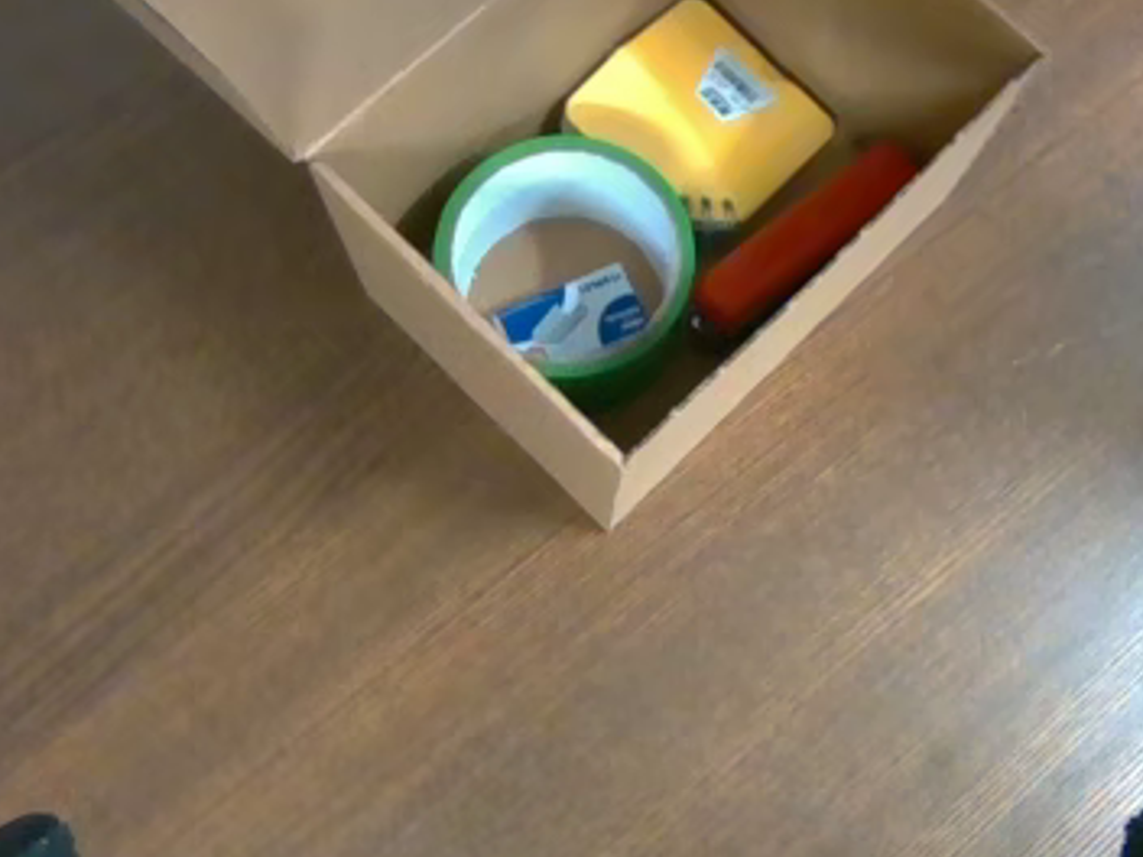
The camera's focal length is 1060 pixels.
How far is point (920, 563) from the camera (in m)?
0.395
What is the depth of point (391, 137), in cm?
34.2
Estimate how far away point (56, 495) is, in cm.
39.1
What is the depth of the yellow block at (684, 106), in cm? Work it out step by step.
Physical size ≈ 8.1 cm
Opposite edges: (623, 45), (772, 194)
Apparent size = √((772 - 623)² + (194 - 45)²) = 211 px
Distance from the camera = focal length · physical size / apparent size = 1060 · 8.1 / 211 = 40.7 cm
